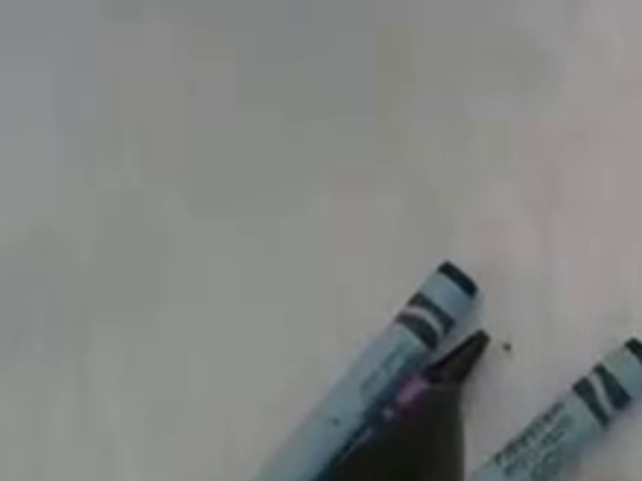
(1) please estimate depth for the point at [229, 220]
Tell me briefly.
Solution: Around 7.7 inches.
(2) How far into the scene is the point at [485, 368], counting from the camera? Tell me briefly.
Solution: 6.5 inches.
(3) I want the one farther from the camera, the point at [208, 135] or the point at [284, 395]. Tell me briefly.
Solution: The point at [208, 135] is the farther one.
